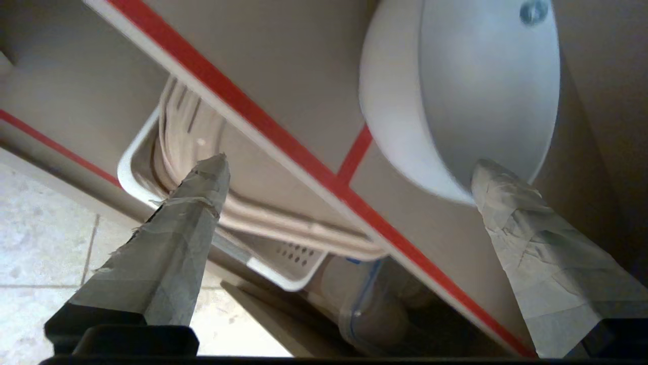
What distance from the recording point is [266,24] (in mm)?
134

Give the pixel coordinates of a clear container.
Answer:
[364, 315]

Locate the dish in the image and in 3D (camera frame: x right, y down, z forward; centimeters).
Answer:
(455, 91), at (7.2, -5.3, 18.0)

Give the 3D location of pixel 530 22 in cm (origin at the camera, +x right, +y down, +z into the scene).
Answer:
(10.2, -8.2, 16.0)

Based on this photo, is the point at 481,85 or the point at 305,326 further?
the point at 305,326

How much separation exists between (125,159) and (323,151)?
0.738ft

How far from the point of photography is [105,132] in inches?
17.43

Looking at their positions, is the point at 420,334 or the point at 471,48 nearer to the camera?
the point at 471,48

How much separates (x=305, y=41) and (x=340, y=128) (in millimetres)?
43

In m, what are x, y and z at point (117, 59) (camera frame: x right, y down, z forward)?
(-0.284, -0.175, 0.443)

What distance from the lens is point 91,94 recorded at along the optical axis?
1.408 ft

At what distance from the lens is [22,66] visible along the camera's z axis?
0.39 meters

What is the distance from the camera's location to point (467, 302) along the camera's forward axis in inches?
9.71

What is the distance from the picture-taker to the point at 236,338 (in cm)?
65.8

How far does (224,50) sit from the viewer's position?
12.6 cm

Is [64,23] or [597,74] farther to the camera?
[64,23]

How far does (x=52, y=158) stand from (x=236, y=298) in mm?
312

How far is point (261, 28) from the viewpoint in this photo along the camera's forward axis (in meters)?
0.13

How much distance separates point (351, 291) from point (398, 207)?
1.001 ft
